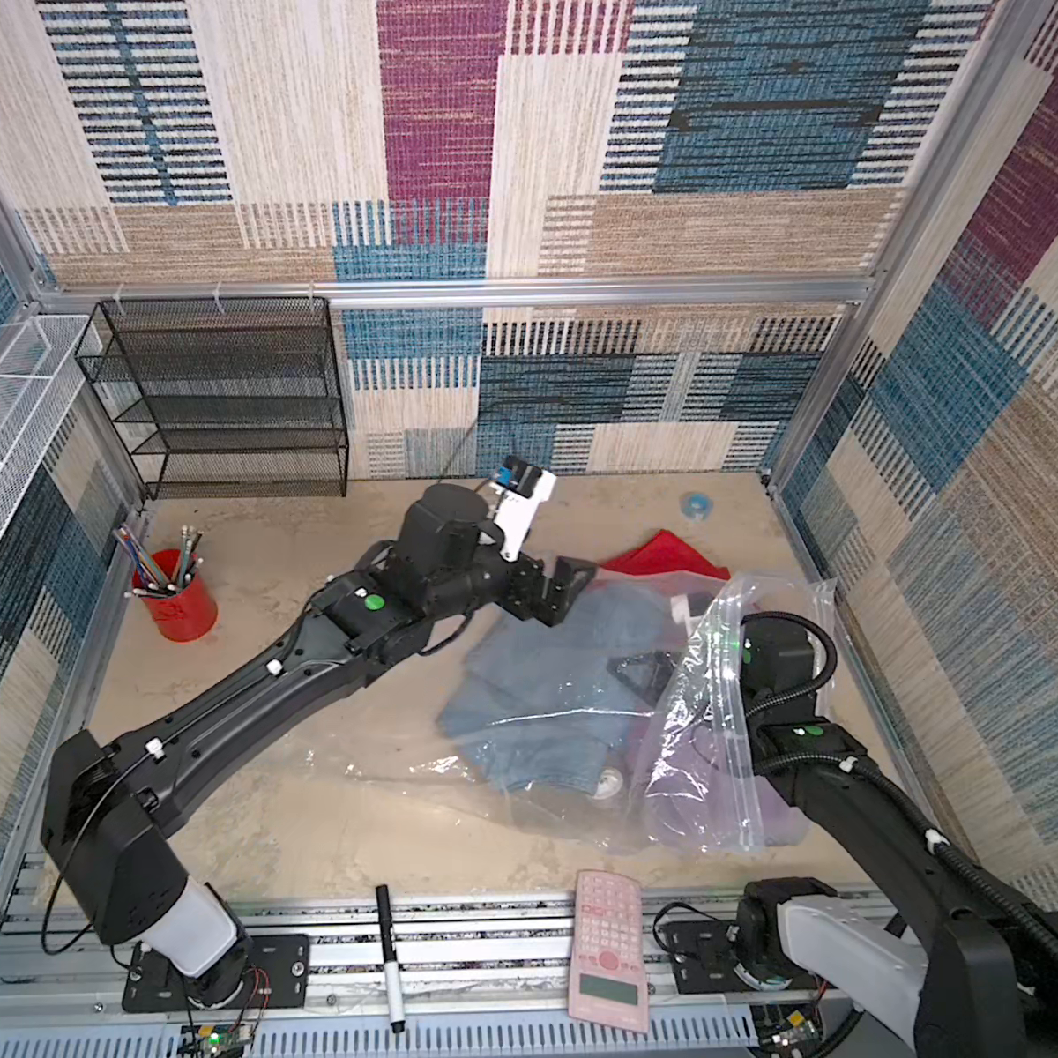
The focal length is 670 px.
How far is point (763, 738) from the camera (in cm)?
64.2
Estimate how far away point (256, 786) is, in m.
0.886
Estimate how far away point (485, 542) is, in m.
0.550
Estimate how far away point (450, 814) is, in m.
0.858
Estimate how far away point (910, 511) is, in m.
0.927
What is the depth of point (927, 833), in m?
0.483
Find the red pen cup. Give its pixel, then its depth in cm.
(187, 613), 98.3 cm
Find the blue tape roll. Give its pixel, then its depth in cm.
(696, 505), 118.8 cm
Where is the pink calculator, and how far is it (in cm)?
(607, 921), 76.6 cm
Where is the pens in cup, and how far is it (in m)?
(155, 585), 0.893 m
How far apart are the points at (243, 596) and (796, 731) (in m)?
0.791
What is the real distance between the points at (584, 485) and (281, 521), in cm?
55.3
